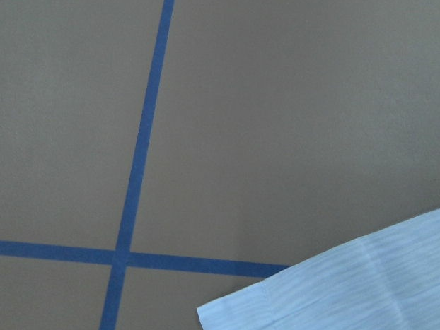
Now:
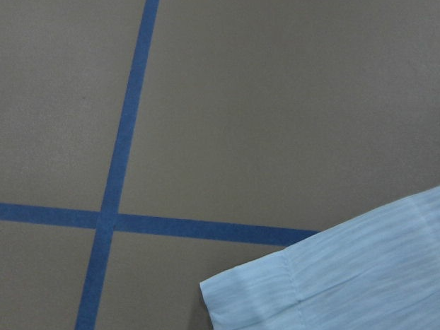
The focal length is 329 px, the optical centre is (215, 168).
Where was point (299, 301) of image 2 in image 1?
[274, 321]
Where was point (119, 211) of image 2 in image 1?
[131, 250]
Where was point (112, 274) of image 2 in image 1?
[126, 302]
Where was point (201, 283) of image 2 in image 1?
[198, 308]
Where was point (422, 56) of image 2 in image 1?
[372, 120]
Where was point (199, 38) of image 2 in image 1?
[194, 99]
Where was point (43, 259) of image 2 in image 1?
[68, 291]
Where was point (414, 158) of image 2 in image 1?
[363, 206]
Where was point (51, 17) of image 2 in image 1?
[65, 75]
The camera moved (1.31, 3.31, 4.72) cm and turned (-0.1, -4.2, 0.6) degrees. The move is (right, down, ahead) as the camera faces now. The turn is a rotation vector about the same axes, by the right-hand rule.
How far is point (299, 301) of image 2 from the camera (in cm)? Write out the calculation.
Match in image 1: (274, 321)
Lens distortion: small
Without the rotation = (274, 321) rotated by (0.1, 4.2, -0.6) degrees = (301, 322)
Disparity in y = 322 - 301 = 21 px
Pixels from centre = 322 - 168 = 154 px
Depth = (focal length * move down - pixels from centre * move ahead) / disparity = (329 * 3.31 - 154 * 4.72) / 21 = (1088.99 - 726.88) / 21 = 362.11 / 21 = 17.2 cm
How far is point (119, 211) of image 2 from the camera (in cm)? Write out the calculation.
Match in image 1: (131, 250)
Lens distortion: small
Without the rotation = (131, 250) rotated by (0.1, 4.2, -0.6) degrees = (157, 249)
Disparity in x = 157 - 119 = 38 px
Pixels from centre = 157 - 215 = -58 px
Depth = (focal length * move right - pixels from centre * move ahead) / disparity = (329 * 1.31 - (-58) * 4.72) / 38 = (430.99 - (-273.76)) / 38 = 704.75 / 38 = 18.5 cm
